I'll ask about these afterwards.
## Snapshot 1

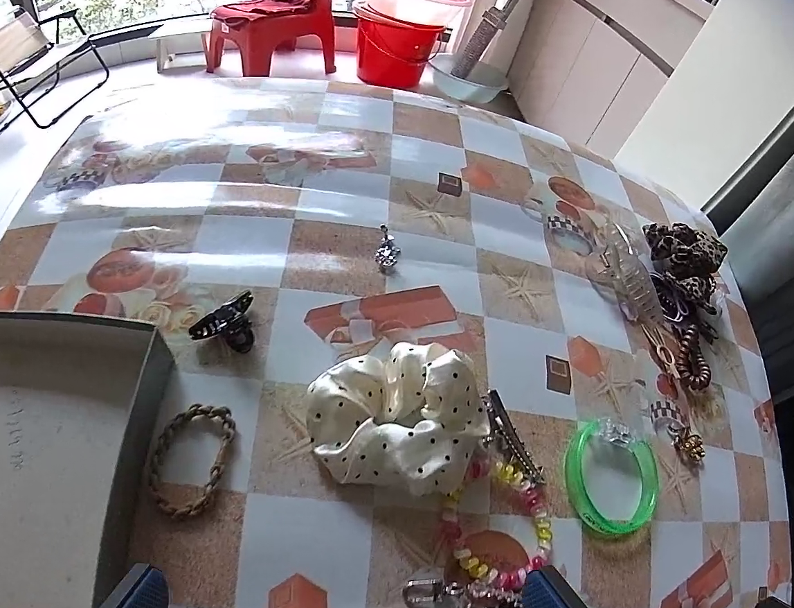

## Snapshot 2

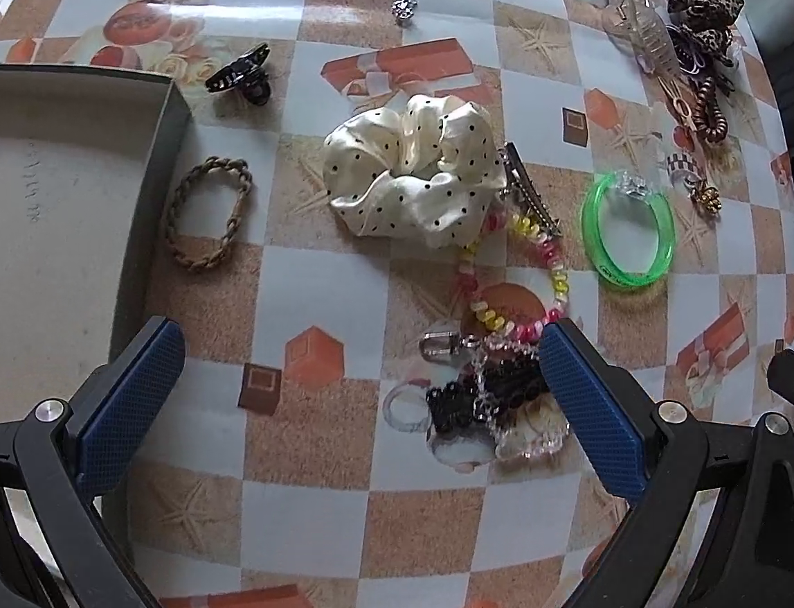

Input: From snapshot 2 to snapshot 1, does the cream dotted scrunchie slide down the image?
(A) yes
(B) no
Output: A
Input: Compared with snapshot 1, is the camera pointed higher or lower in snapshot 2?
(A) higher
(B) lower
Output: B
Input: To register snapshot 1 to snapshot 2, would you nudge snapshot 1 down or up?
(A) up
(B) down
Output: A
